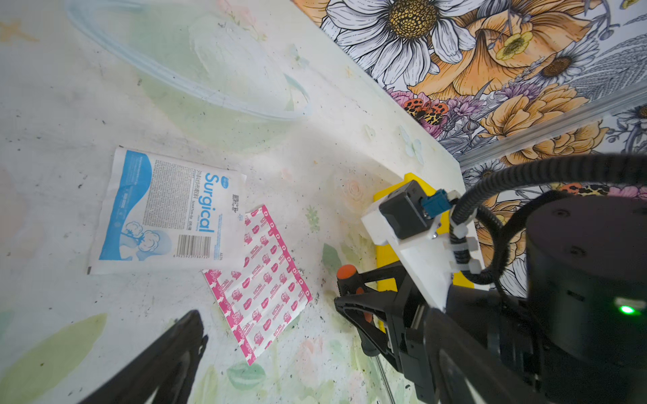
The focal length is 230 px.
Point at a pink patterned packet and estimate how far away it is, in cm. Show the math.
Location: (261, 293)
Endpoints: (218, 304), (295, 265)
Apparent size = √((295 - 218)² + (304 - 265)²) = 86 px
True size ≈ 8.6 cm
Distance from the camera = focal length · true size / apparent size = 230 · 8.6 / 86 = 23.0 cm
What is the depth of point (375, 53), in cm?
55.4
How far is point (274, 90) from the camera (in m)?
0.333
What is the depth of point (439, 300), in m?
0.172
